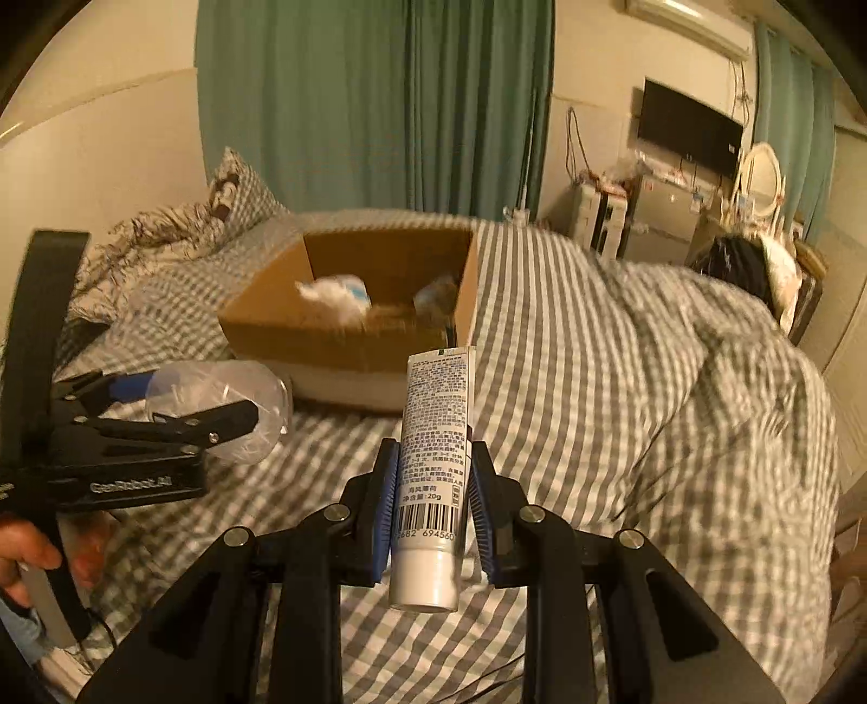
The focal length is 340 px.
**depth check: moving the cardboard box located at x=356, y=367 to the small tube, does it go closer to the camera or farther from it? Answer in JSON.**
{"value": "closer"}

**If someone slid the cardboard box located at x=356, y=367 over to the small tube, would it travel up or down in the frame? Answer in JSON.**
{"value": "down"}

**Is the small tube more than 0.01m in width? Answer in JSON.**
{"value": true}

